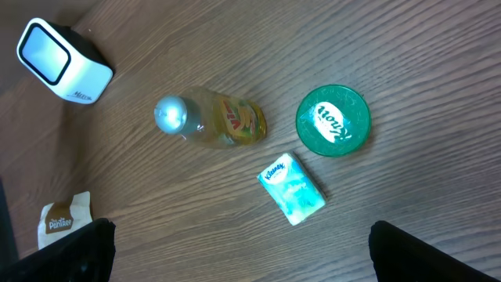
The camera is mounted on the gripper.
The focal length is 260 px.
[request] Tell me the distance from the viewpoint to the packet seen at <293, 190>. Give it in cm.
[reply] 29.6 cm, roughly.
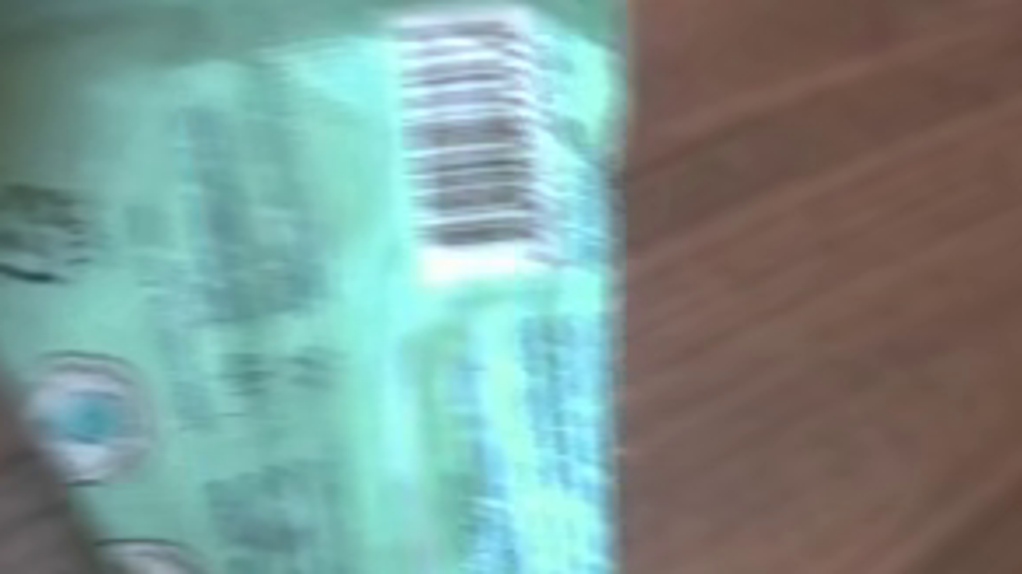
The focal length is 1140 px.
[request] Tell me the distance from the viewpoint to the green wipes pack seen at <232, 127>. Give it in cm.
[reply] 10.8 cm, roughly.
